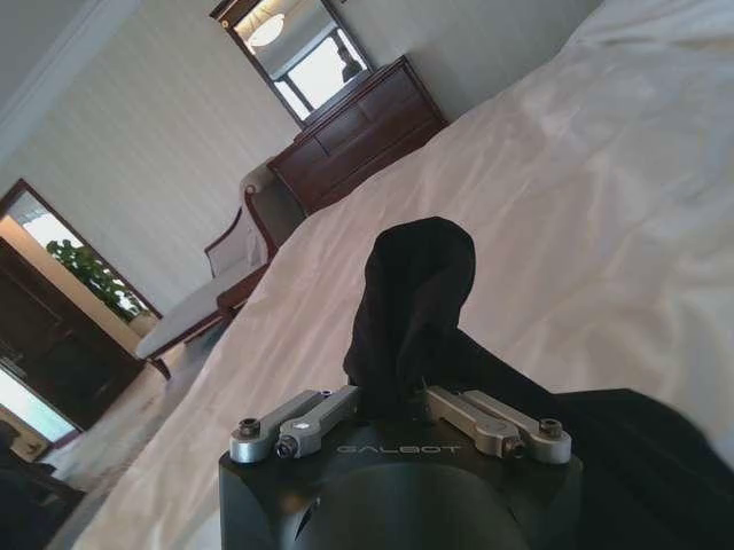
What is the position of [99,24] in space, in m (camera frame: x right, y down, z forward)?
(-1.934, -1.878, 3.279)

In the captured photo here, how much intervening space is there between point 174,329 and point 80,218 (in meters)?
1.548

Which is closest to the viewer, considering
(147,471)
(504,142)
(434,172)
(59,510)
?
(147,471)

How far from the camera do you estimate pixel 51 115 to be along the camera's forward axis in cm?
366.0

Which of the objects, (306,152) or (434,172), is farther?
(306,152)

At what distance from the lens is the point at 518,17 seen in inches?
116.16

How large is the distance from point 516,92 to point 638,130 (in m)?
0.738

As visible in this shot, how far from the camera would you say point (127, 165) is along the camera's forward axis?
3.794 meters

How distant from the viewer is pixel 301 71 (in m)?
3.260

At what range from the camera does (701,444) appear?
0.256 metres

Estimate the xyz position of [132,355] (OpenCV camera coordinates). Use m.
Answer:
(-2.489, 0.840, 4.855)

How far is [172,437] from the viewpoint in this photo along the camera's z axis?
0.755 metres

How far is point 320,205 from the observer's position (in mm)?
3210

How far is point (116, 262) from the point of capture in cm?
427.5

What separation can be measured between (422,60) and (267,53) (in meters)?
1.112

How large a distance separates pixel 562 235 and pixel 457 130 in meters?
0.862

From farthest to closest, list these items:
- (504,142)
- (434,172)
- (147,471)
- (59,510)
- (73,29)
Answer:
1. (73,29)
2. (59,510)
3. (434,172)
4. (504,142)
5. (147,471)

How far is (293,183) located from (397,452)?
10.416 ft

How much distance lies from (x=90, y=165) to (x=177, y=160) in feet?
2.660

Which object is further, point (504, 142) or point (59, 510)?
point (59, 510)

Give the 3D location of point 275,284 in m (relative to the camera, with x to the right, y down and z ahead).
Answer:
(-0.233, 0.017, 1.225)

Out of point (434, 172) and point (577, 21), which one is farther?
point (577, 21)

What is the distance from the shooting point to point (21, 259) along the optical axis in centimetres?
434.0
